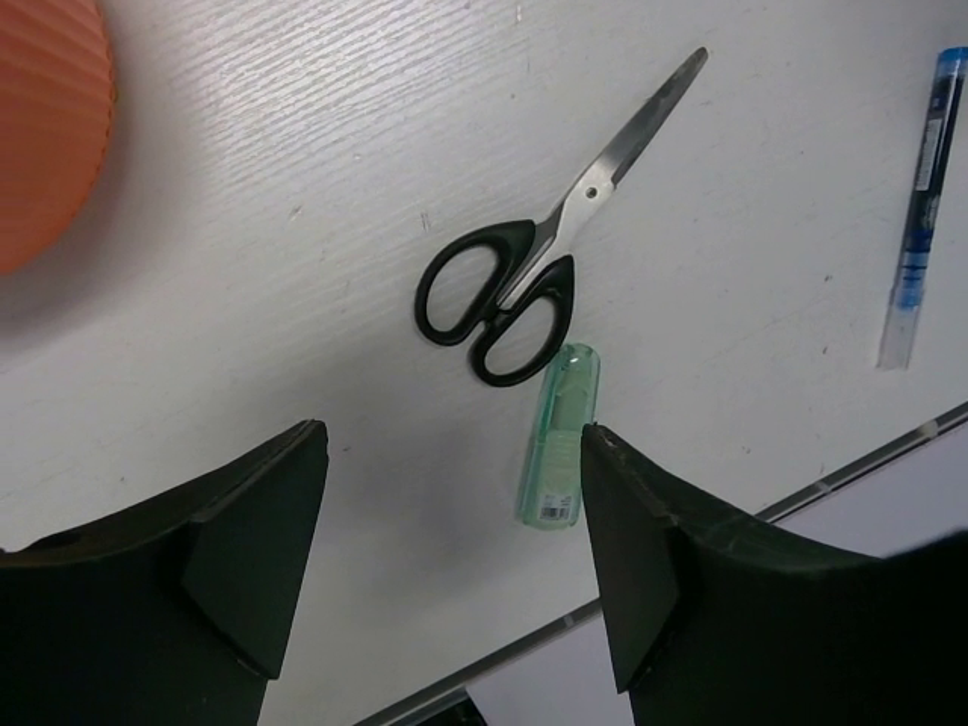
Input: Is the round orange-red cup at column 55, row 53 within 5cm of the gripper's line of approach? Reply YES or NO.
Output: NO
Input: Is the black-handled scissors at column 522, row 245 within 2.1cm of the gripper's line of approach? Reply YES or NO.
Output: NO
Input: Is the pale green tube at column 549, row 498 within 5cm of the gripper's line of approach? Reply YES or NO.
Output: NO
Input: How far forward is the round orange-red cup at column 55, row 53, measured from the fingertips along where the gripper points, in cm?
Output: 6.8cm
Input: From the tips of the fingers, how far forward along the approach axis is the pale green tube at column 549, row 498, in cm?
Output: 4.0cm
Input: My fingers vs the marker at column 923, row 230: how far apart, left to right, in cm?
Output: 21.0cm right
